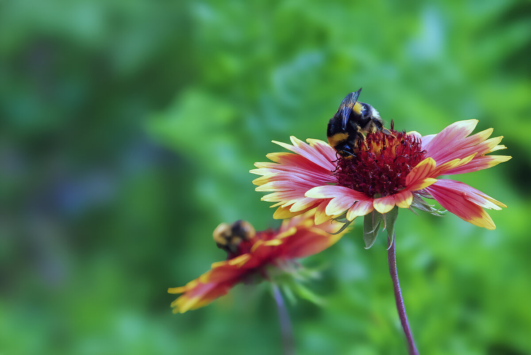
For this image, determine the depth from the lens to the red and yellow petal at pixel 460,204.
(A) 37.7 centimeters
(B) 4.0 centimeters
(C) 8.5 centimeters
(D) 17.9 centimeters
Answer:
(D) 17.9 centimeters
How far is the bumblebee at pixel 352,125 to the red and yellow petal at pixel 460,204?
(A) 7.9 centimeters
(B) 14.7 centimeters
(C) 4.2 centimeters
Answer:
(C) 4.2 centimeters
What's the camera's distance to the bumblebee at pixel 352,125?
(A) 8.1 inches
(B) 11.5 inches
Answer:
(A) 8.1 inches
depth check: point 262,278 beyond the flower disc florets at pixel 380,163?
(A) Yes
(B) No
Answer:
(A) Yes
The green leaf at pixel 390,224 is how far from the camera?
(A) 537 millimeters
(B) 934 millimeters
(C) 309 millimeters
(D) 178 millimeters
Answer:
(D) 178 millimeters
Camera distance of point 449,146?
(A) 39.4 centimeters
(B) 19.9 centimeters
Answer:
(B) 19.9 centimeters
